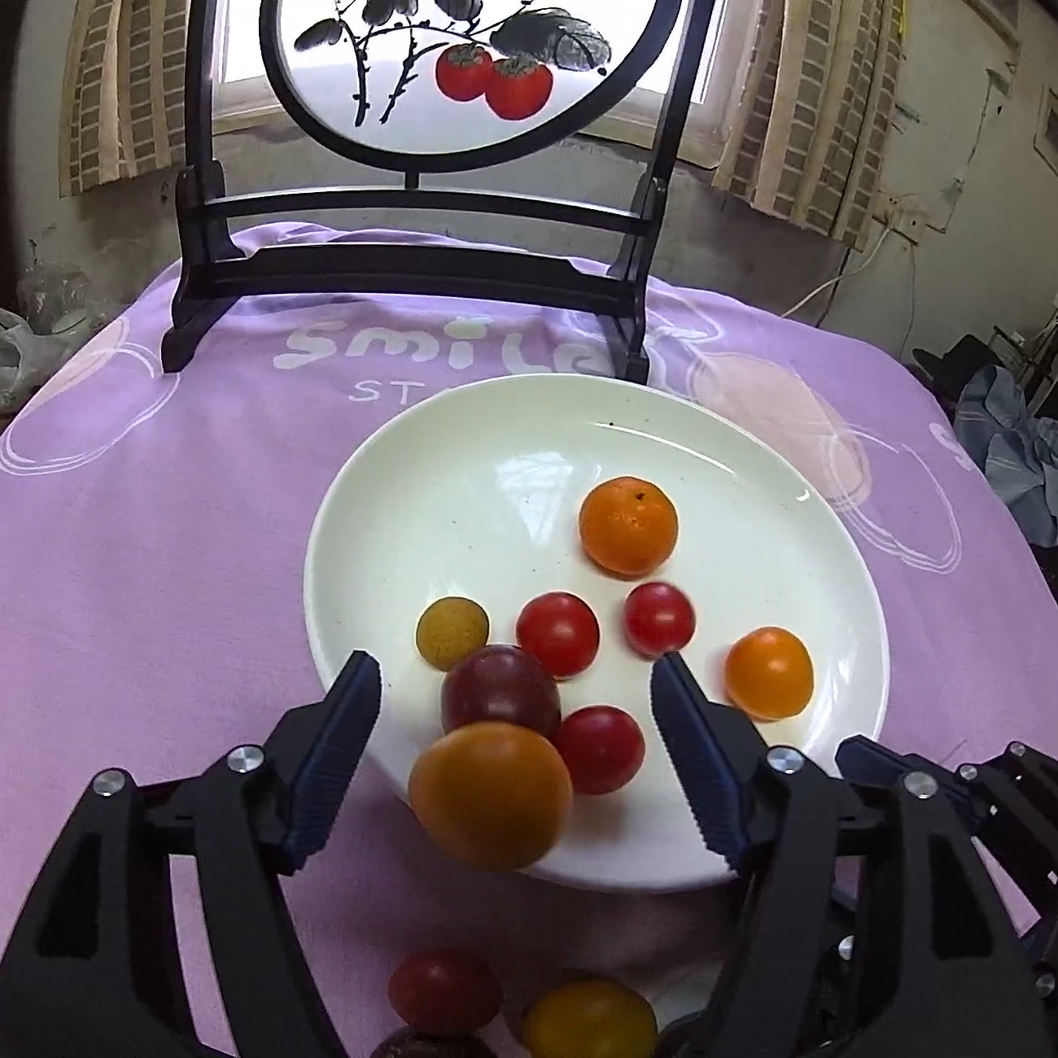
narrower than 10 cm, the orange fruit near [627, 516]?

Yes.

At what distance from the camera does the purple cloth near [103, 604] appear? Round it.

17 cm.

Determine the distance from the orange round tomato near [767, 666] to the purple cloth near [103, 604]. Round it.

28 cm.

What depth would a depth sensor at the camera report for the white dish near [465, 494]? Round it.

24 cm.

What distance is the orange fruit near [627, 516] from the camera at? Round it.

20 cm.

